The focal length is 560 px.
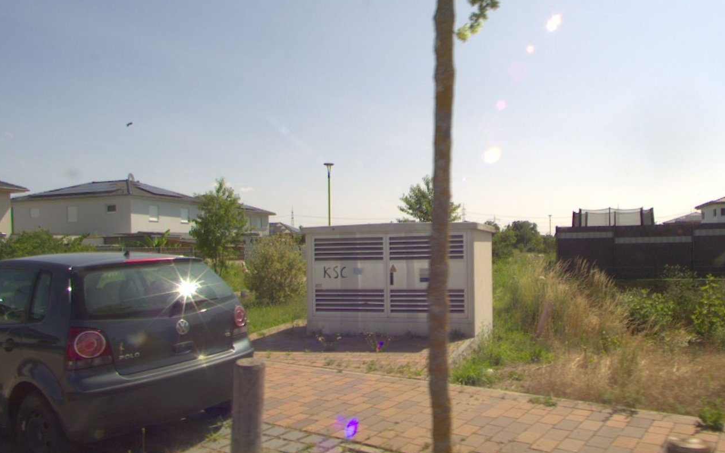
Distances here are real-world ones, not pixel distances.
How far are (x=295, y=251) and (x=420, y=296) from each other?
7321mm

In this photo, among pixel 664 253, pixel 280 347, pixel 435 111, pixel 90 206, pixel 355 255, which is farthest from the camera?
pixel 90 206

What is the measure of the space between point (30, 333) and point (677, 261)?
1913cm

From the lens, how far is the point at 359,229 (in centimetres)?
896

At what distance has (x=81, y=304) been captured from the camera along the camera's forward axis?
3.89 m

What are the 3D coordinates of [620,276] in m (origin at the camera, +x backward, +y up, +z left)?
(-18.71, -1.64, -9.02)

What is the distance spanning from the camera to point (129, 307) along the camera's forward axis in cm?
440

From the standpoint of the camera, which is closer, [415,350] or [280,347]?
[415,350]

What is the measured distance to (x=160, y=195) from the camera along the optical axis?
162 feet

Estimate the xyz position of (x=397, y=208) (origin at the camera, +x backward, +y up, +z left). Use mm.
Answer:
(-27659, 834, -1770)

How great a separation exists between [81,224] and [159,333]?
48821 millimetres

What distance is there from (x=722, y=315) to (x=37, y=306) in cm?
1418

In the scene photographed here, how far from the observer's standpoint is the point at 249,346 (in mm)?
4709

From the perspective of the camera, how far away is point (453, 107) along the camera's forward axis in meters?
2.48

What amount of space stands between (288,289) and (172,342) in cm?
1073

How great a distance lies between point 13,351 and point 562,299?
931cm

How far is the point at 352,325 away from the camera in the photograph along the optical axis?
9.00 m

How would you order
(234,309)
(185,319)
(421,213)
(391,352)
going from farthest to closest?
(421,213) > (391,352) > (234,309) > (185,319)

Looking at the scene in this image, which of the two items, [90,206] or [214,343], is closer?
[214,343]

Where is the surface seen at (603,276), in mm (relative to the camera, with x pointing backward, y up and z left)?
(-15954, -1418, -7175)

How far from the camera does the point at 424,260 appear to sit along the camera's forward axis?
28.5 ft

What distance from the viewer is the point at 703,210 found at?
220 ft

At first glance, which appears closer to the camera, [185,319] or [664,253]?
[185,319]
